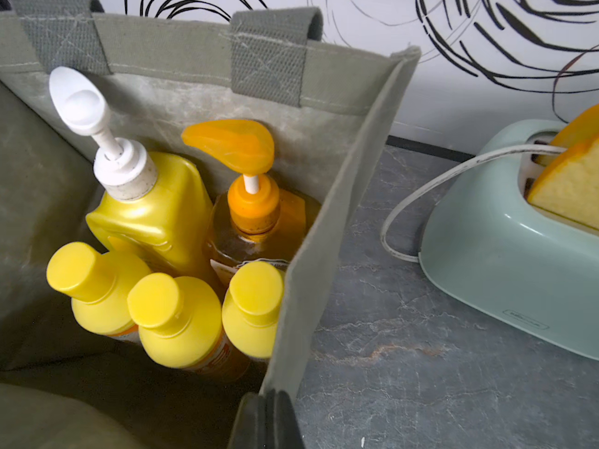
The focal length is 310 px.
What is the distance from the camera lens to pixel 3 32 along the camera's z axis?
154mm

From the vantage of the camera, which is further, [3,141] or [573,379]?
[573,379]

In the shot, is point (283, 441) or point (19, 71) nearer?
point (283, 441)

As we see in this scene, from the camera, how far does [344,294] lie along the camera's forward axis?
1.323ft

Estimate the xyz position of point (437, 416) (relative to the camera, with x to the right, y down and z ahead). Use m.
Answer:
(0.145, 0.192, 0.348)

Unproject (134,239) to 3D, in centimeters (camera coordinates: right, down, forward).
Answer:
(-11.4, 1.0, 20.1)

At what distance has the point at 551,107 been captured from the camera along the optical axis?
1.455 ft

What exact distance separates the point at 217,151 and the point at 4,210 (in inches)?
5.79

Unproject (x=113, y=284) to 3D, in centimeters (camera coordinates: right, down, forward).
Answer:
(-11.4, 3.4, 17.5)

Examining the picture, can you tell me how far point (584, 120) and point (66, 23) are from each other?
1.182 ft

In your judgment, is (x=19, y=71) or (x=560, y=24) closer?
(x=19, y=71)

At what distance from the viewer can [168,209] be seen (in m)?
0.202

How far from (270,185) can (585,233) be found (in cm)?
24.6

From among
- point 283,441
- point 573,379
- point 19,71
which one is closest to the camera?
point 283,441

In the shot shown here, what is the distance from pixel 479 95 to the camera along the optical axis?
1.498 feet

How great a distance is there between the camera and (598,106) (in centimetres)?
26.4

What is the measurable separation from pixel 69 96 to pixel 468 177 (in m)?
0.332

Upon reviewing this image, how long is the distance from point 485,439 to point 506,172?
10.05 inches

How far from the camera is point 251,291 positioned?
0.155m

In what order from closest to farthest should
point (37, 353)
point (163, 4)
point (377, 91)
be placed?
point (377, 91) → point (37, 353) → point (163, 4)

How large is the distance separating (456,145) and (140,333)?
0.519 meters

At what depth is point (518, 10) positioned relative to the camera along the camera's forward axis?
1.225 ft

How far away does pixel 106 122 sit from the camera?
15.3 centimetres
